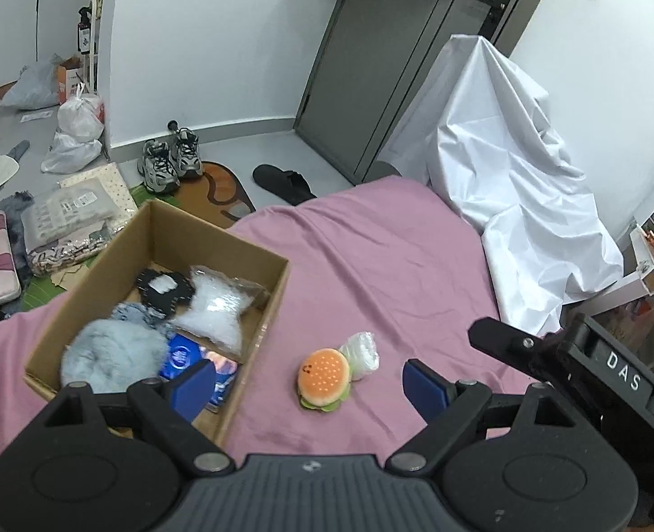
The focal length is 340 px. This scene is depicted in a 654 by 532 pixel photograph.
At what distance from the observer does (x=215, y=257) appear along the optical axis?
295mm

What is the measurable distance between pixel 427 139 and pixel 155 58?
2.880ft

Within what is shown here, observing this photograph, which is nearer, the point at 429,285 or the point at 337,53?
the point at 429,285

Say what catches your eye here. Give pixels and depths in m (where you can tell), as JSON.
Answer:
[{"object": "pink bedsheet", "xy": [381, 262], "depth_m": 0.440}, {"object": "burger plush", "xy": [324, 378], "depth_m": 0.286}, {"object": "blue packet", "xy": [183, 357]}, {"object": "crumpled clear bag", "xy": [361, 355]}, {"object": "black slipper", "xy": [285, 181], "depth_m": 1.103}, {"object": "open cardboard box", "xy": [269, 307]}]

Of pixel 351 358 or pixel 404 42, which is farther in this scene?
pixel 404 42

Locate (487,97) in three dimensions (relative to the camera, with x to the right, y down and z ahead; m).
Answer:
(0.339, -0.356, 0.584)

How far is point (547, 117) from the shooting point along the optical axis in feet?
2.29

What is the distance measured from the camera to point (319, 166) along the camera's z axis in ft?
4.51

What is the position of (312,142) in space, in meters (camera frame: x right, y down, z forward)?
(-0.061, -0.562, 1.456)

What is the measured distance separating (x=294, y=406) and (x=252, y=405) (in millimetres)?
39

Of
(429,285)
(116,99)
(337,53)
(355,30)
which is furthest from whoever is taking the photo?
(337,53)

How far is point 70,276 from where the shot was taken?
676 mm

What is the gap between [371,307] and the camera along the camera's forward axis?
37.8 centimetres

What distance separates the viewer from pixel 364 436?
0.28 metres

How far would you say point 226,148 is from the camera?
125.6cm

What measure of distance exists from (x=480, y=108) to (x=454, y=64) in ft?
0.36

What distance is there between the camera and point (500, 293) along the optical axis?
46.7 cm

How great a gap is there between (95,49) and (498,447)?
1412 millimetres
